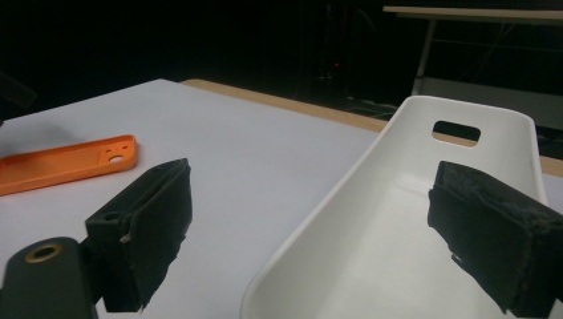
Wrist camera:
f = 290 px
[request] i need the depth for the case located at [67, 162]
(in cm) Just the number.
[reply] 35.0
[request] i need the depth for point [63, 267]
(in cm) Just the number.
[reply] 5.3
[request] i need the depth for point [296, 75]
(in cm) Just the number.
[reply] 159.8
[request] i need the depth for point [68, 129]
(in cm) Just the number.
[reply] 43.6
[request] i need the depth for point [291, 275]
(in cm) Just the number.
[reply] 13.1
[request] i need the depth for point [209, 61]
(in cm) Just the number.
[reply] 159.5
